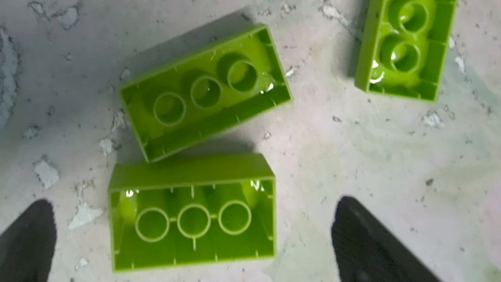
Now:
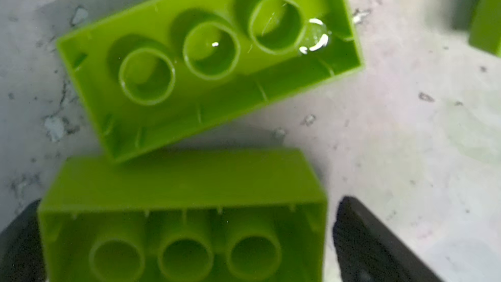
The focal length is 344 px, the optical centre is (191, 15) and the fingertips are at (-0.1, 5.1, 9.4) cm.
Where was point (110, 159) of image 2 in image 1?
[147, 161]
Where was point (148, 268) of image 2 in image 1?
[171, 228]
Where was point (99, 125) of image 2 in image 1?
[141, 139]
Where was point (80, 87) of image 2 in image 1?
[130, 117]
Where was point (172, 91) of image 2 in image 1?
[183, 118]
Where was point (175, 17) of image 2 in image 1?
[184, 73]
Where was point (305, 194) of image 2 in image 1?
[264, 174]
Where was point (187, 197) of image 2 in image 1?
[194, 180]
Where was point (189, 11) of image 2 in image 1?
[192, 70]
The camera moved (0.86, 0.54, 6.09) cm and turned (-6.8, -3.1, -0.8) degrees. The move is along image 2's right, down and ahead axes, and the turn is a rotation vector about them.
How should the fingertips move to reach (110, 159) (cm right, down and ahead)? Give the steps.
Match in image 1: (147, 161)
Lens distortion: small
With the camera's turn undone = (147, 161) rotated by (6.8, 3.1, 0.8) degrees = (166, 114)
Disparity in x = 166 - 110 = 56 px
Pixels from centre = 166 - 191 = -25 px
Depth = (focal length * move right - pixels from centre * move ahead) / disparity = (344 * 0.86 - (-25) * 6.09) / 56 = (295.84 - (-152.25)) / 56 = 448.09 / 56 = 8.0 cm
Right of the camera ~ -1.9 cm
Down from the camera ~ 3.1 cm
Offset = (right, down, depth) - fingertips = (-1.9, 3.1, 8.0) - (-0.1, 5.1, 9.4) = (-1.8, -2.0, -1.4) cm
Would the fingertips close on that exact spot? no
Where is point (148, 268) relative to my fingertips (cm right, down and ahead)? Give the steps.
Match in image 1: (171, 228)
Lens distortion: small
With the camera's turn undone = (171, 228) rotated by (6.8, 3.1, 0.8) degrees = (188, 175)
Disparity in y = 175 - 268 = -93 px
Pixels from centre = 175 - 15 = 160 px
Depth = (focal length * move down - pixels from centre * move ahead) / disparity = (344 * 0.54 - 160 * 6.09) / (-93) = (185.76 - 974.4) / (-93) = -788.64 / (-93) = 8.5 cm
Right of the camera ~ -1.0 cm
Down from the camera ~ 5.8 cm
Offset = (right, down, depth) - fingertips = (-1.0, 5.8, 8.5) - (-0.1, 5.1, 9.4) = (-0.9, 0.7, -0.9) cm
Would the fingertips close on that exact spot? yes
